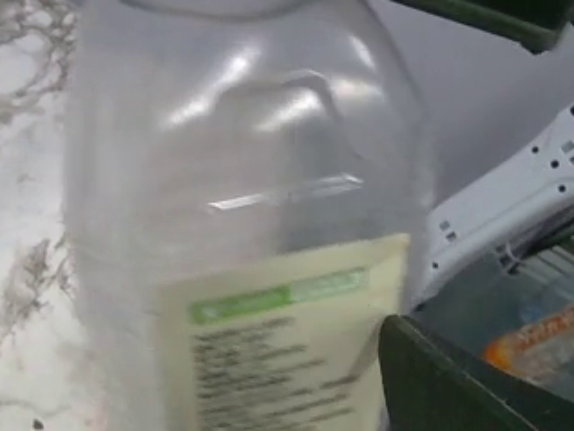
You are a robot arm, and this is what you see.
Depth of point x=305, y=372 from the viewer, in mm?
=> It's about 150 millimetres away.
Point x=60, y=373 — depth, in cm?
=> Close to 56.5 centimetres.
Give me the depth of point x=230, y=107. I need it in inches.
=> Roughly 4.7 inches from the viewpoint.
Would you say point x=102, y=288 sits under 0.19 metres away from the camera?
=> Yes
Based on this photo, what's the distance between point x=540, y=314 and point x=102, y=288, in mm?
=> It comes to 768 millimetres.
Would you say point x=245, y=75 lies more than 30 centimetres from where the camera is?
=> No
